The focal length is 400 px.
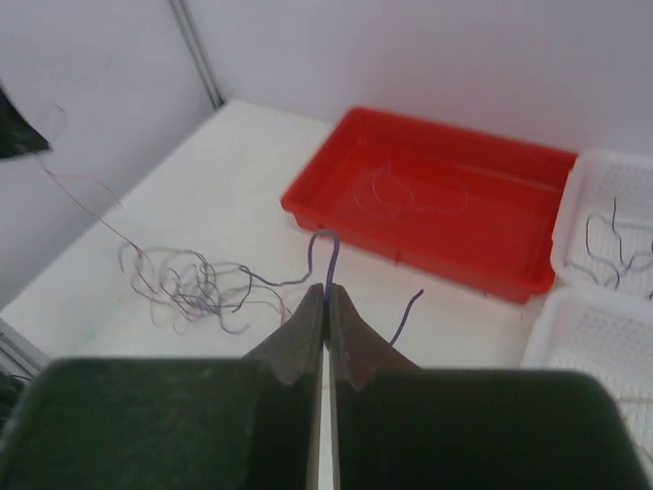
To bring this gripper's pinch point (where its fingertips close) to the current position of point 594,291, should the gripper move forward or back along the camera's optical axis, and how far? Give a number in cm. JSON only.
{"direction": "forward", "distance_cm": 33.7}

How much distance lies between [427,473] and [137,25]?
3.299 ft

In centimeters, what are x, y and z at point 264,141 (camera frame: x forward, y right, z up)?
(91.2, -14.5, 24.9)

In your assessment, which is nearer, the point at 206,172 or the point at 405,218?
the point at 405,218

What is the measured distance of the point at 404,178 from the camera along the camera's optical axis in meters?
0.78

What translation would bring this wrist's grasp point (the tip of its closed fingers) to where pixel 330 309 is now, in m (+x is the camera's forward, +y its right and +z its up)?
(-0.034, 0.002, 0.000)

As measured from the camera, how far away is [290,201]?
69.0cm

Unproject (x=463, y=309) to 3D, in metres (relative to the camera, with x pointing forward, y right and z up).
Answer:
(0.606, 0.207, -0.091)

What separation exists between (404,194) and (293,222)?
216 mm

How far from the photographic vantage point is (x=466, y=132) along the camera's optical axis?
0.72m

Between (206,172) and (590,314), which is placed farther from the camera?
(206,172)

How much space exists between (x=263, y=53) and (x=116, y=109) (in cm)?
33.7

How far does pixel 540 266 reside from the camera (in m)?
0.58

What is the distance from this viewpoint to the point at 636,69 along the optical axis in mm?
532

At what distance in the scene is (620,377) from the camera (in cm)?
51.6

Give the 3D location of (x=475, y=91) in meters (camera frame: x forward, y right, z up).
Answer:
(0.672, 0.252, 0.270)

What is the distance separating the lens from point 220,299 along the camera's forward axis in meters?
0.68

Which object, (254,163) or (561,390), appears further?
(254,163)

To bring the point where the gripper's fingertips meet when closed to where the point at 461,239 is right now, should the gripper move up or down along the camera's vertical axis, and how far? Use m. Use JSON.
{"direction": "up", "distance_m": 0.036}

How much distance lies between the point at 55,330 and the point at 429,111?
30.67 inches

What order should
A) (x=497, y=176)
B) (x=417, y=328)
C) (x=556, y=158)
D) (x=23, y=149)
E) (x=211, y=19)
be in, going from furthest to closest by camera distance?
(x=211, y=19) → (x=497, y=176) → (x=556, y=158) → (x=417, y=328) → (x=23, y=149)

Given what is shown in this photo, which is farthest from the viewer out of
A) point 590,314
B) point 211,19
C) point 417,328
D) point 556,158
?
point 211,19

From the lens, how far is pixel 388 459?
0.03 meters

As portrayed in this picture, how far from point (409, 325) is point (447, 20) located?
0.47 m

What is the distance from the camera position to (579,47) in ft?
1.79

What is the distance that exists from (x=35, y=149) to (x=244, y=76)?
0.57 metres

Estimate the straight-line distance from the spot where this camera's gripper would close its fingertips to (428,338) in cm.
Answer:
47.6
